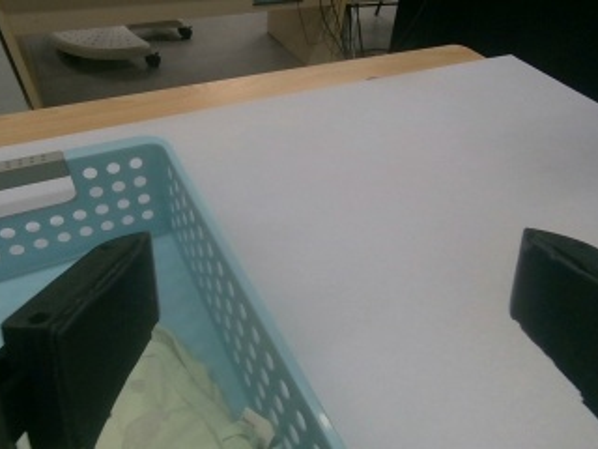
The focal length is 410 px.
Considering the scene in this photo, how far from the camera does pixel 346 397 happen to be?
9.85 inches

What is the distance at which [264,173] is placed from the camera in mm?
391

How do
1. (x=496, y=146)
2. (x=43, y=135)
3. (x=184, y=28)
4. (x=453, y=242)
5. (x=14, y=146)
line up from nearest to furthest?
(x=453, y=242) → (x=14, y=146) → (x=43, y=135) → (x=496, y=146) → (x=184, y=28)

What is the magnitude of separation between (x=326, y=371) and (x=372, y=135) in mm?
283

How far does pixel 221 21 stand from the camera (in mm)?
2133

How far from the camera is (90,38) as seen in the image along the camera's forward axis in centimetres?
162.5

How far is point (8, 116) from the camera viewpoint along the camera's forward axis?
440 mm

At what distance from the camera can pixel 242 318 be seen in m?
0.209

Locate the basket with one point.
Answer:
[200,234]

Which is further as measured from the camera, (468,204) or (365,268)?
(468,204)

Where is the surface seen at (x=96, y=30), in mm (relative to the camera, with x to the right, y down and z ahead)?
(-849, -809, 1668)

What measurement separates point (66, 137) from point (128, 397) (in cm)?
28.7

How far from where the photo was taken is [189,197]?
241 millimetres

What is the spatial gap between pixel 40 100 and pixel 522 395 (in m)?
1.576

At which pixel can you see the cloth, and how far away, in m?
(174, 403), 0.217 m

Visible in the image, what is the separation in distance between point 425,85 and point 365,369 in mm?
430

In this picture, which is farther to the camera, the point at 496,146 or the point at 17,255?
the point at 496,146

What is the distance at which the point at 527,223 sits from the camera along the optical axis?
0.381m

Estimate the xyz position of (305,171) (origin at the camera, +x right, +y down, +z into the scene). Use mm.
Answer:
(6, -52, 400)
